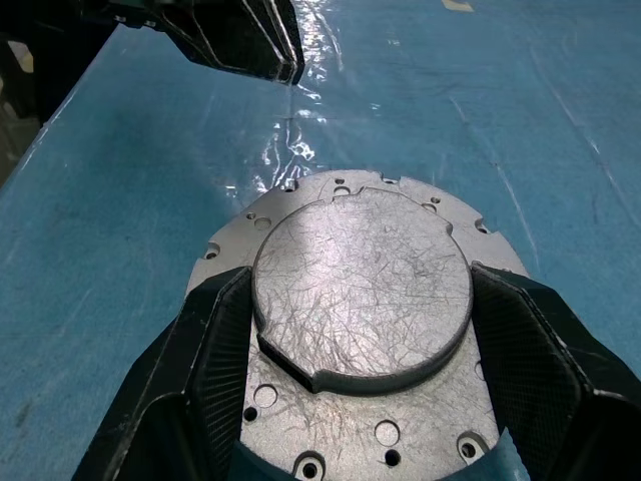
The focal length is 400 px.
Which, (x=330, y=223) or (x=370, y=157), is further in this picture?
(x=370, y=157)

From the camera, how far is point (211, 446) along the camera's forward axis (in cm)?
6.5

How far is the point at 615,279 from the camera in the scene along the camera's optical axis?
15.7 centimetres

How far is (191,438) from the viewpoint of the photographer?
6.1cm

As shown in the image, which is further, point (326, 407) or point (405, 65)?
point (405, 65)

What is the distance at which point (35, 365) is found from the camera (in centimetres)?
12.5

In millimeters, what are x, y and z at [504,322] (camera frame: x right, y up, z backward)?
(40, -17, -83)

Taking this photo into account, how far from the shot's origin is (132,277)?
0.149m

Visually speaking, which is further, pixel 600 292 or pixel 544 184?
pixel 544 184

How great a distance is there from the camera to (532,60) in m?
0.286

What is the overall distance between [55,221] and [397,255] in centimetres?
14.4

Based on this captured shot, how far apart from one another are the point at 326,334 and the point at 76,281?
10.9cm

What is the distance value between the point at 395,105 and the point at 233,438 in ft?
0.695

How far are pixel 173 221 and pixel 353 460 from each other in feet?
0.410

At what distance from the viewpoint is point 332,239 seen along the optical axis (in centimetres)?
10.6

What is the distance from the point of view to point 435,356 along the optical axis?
0.084 metres

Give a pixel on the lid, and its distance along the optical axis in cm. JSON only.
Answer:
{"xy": [360, 272], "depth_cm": 9.9}

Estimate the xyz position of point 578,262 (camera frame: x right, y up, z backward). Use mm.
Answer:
(108, -9, -161)
